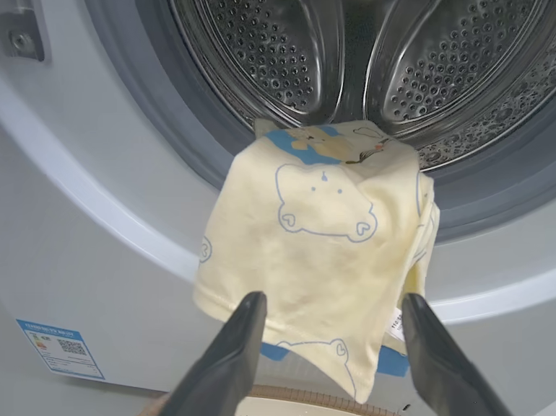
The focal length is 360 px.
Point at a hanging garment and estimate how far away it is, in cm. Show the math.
Location: (318, 238)
Opposite edges: (206, 225), (426, 275)
Size in the image = √((426 - 206)² + (275 - 225)²) = 226 px
Physical size ≈ 14.2 cm
Depth = focal length × physical size / size in the image = 360 × 14.2 / 226 = 22.6 cm
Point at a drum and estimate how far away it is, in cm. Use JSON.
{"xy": [375, 58], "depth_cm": 51.4}
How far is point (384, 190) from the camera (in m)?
0.23
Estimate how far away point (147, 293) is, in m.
0.27
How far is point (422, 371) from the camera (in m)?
0.09
